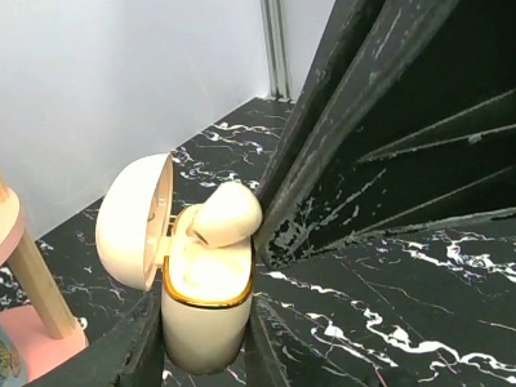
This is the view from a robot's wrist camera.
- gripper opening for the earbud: 17 millimeters.
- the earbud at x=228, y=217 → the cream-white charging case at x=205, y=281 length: 17 millimeters.
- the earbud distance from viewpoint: 124 millimeters.
